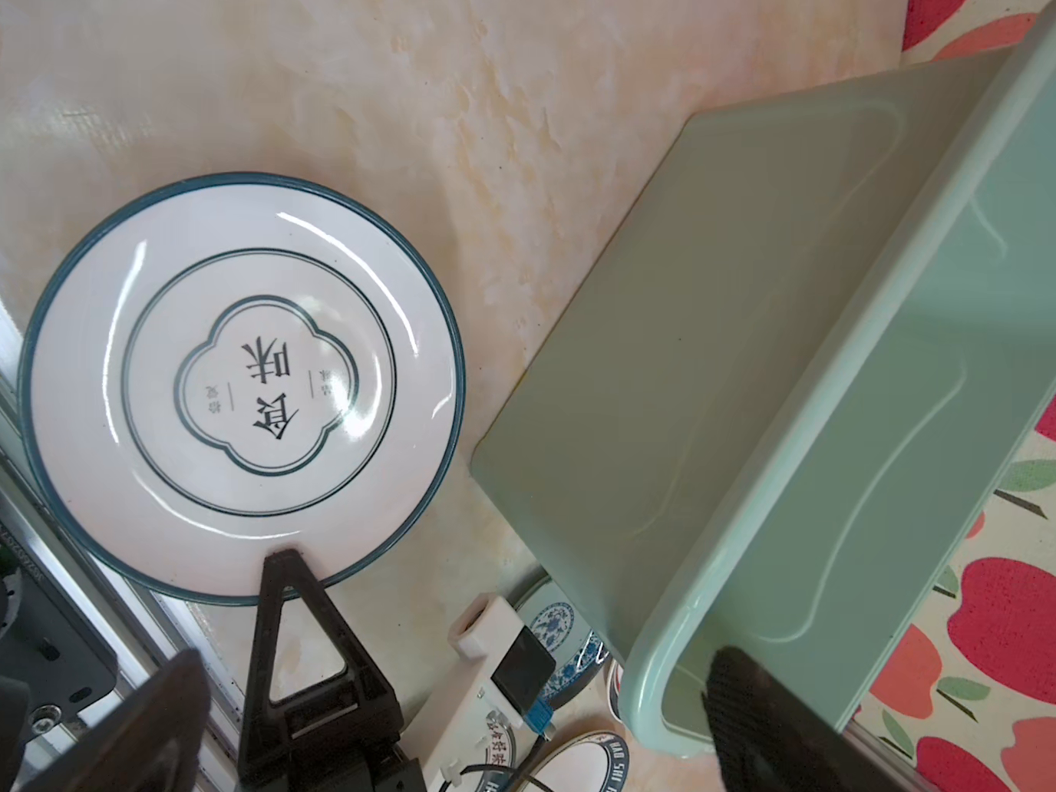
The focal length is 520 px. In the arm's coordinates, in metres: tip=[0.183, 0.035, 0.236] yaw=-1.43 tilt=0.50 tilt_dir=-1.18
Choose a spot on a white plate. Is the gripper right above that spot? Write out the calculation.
White plate: pixel (243, 369)
Spot straight below the gripper: (273, 366)
Error right in the picture ≈ -0.013 m
Error up in the picture ≈ 0.000 m
Picture right, in the arm's axes = (cos(yaw), sin(yaw)) = (cos(-1.43), sin(-1.43)) = (0.140, -0.990)
Picture up, in the arm's axes = (-sin(yaw), cos(yaw)) = (0.990, 0.140)
Move = error right · picture right + error up · picture up = -0.013 · (0.140, -0.990) + 0.000 · (0.990, 0.140) = (-0.002, 0.013) m
Goal = tip + move = (0.183, 0.035) + (-0.002, 0.013) = (0.181, 0.048) m
Length of the move = √((-0.002)² + 0.013²) = 0.013 m
Lined up (within 0.02 m)? 0.013 < 0.02, so yes
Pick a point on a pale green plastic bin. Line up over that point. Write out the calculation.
Pale green plastic bin: pixel (816, 340)
Spot straight below the gripper: (273, 366)
Error right in the picture ≈ 0.201 m
Error up in the picture ≈ 0.020 m
Picture right, in the arm's axes = (cos(yaw), sin(yaw)) = (cos(-1.43), sin(-1.43)) = (0.140, -0.990)
Picture up, in the arm's axes = (-sin(yaw), cos(yaw)) = (0.990, 0.140)
Move = error right · picture right + error up · picture up = 0.201 · (0.140, -0.990) + 0.020 · (0.990, 0.140) = (0.048, -0.196) m
Goal = tip + move = (0.183, 0.035) + (0.048, -0.196) = (0.231, -0.161) m
Length of the move = √(0.048² + (-0.196)²) = 0.202 m
Lined up before moving (within 0.02 m)? 0.202 ≥ 0.02, so no
